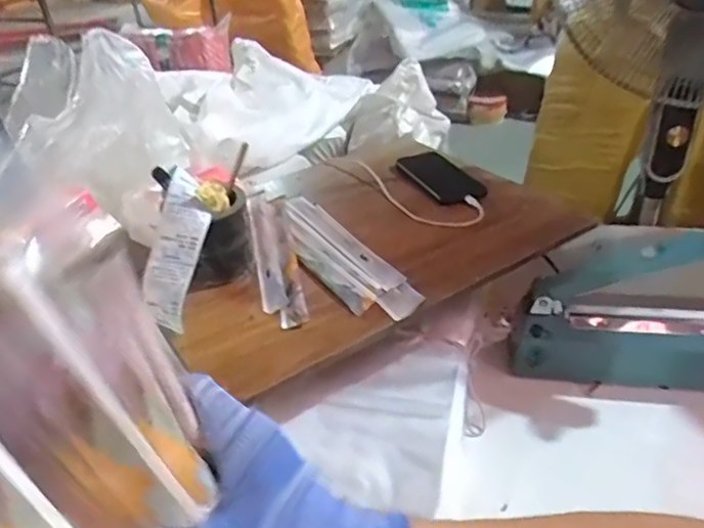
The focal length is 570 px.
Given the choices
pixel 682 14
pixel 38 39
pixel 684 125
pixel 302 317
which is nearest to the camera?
pixel 302 317

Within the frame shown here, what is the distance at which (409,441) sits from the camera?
1.830 ft

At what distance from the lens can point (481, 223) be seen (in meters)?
0.767

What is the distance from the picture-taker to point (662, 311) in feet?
2.269

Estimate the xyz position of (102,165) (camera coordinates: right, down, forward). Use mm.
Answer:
(-541, -214, 1247)

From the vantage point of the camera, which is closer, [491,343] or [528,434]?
[528,434]

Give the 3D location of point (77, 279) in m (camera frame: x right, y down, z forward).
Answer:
(-0.105, 0.006, 0.219)

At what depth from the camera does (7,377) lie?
203 mm

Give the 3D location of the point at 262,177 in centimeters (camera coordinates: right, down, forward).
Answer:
(-26.0, -25.1, 166.4)

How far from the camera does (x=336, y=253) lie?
0.709 metres

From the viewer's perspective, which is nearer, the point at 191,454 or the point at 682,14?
the point at 191,454

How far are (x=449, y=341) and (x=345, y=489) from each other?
0.237 meters

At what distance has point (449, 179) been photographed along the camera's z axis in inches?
34.78

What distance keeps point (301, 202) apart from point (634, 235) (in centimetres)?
45.7

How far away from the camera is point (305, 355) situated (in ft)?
1.881

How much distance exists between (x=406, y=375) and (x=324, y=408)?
0.328 ft

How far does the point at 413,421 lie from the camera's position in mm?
575

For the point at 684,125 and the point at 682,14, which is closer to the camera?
the point at 682,14

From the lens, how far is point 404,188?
0.872 meters

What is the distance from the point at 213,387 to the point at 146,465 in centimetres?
5.5

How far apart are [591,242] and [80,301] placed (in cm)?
68.1

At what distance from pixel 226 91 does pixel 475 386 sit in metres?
1.462

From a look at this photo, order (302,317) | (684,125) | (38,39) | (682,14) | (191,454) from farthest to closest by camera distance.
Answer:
1. (38,39)
2. (684,125)
3. (682,14)
4. (302,317)
5. (191,454)
